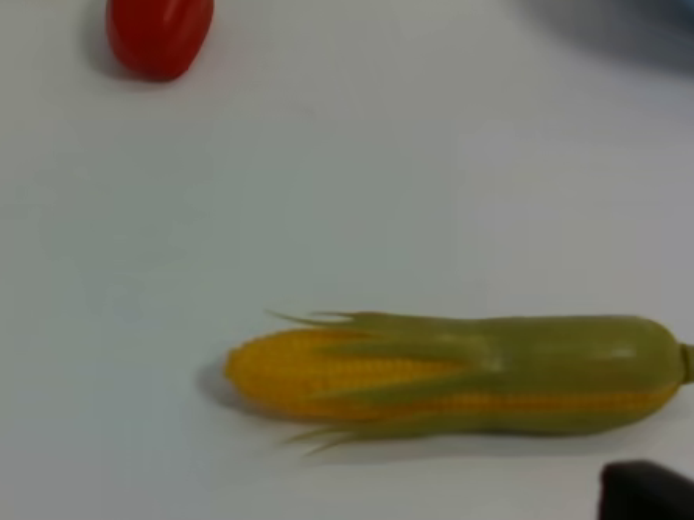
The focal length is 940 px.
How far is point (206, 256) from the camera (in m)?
0.406
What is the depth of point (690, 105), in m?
0.449
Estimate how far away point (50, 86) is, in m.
0.489
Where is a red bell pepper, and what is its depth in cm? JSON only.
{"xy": [159, 5], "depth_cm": 45.9}
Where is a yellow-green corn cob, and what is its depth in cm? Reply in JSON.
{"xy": [374, 375], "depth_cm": 32.4}
